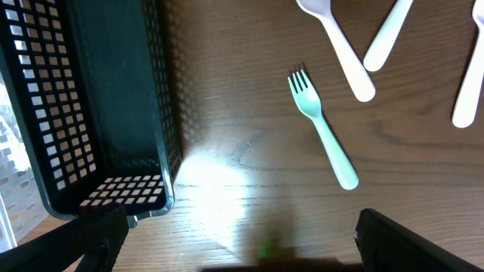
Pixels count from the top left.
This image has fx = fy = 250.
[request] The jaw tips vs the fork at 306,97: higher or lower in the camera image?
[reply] The jaw tips are lower in the camera image.
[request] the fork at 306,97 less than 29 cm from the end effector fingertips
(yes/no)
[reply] yes
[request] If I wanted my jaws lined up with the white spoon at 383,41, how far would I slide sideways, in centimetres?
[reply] Should be 15.1 cm to the right.
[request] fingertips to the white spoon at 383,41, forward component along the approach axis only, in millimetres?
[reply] That'd be 204 mm.
